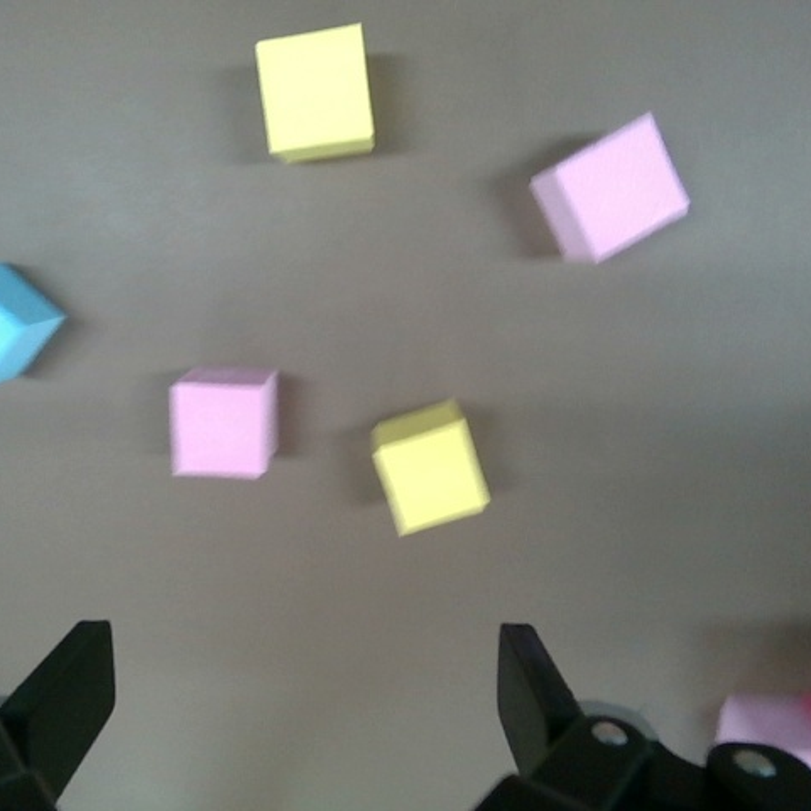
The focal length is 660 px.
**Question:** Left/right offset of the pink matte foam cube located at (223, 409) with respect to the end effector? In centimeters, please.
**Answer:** left: 7.1 centimeters

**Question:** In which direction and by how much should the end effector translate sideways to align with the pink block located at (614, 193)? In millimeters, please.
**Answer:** right: 168 millimeters

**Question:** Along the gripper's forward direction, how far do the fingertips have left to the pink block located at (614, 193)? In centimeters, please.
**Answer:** 23.6 centimeters

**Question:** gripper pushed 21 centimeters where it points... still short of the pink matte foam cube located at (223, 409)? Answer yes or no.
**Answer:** yes

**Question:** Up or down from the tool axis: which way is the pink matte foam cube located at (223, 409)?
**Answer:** up

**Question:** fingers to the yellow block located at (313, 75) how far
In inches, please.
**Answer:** 13.1 inches

